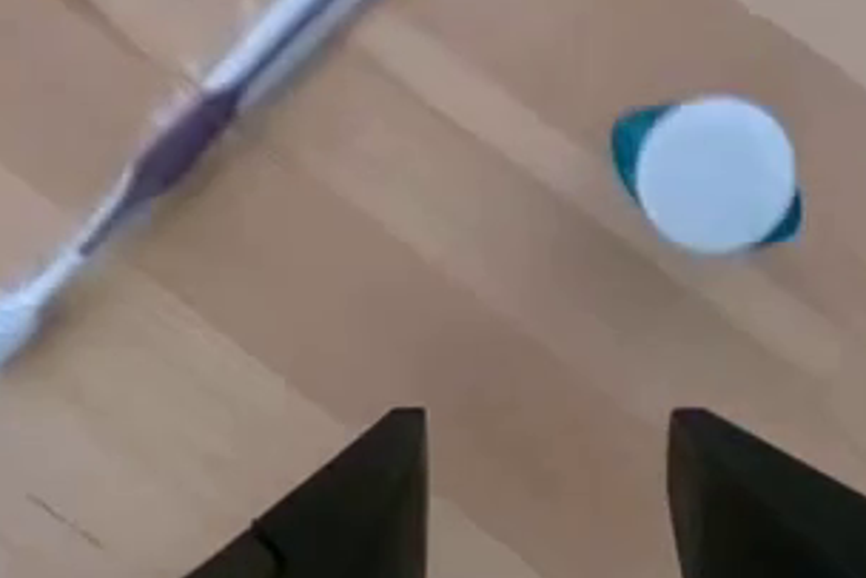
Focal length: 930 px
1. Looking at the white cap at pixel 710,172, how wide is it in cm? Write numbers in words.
Two centimetres
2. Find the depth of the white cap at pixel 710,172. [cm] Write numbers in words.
Thirteen centimetres
